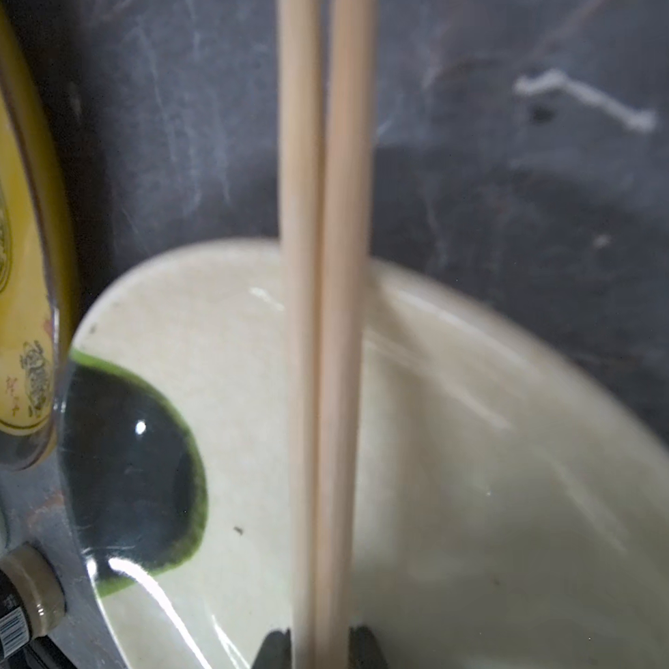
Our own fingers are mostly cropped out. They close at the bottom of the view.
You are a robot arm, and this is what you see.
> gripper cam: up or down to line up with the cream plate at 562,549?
Up
